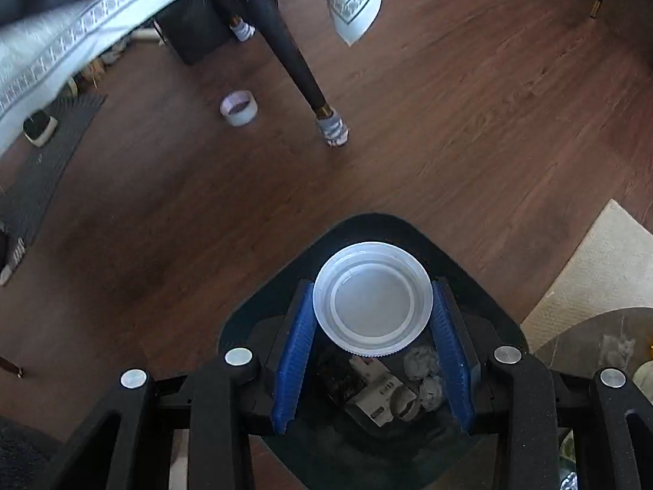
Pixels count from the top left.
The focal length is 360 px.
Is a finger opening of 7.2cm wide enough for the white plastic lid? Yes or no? yes
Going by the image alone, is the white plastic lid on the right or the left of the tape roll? right
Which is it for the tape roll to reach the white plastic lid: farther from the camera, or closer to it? closer
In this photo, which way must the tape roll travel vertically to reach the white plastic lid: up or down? down
